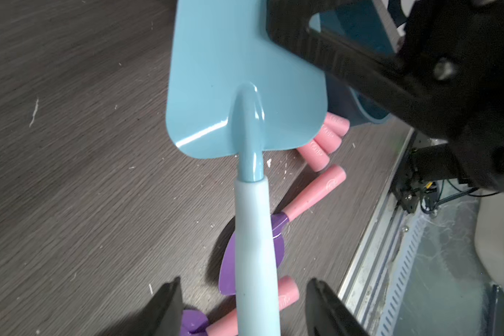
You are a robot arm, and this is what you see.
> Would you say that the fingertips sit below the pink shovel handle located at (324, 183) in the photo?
Yes.
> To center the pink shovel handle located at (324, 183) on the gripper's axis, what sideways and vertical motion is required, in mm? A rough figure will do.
The in-plane displacement from the gripper axis to the pink shovel handle located at (324, 183) amounts to 111 millimeters to the right and 83 millimeters down.
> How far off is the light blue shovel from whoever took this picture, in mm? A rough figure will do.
The camera is 104 millimeters from the light blue shovel.
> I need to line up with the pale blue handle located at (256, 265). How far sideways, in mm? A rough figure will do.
For the pale blue handle located at (256, 265): 7 millimeters to the right.
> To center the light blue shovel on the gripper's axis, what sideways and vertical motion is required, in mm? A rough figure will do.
The offset is 3 millimeters to the right and 63 millimeters up.
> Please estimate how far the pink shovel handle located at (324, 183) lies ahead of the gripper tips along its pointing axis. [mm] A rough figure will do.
Roughly 207 millimeters.
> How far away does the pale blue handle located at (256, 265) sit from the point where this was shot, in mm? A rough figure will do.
Around 106 millimeters.
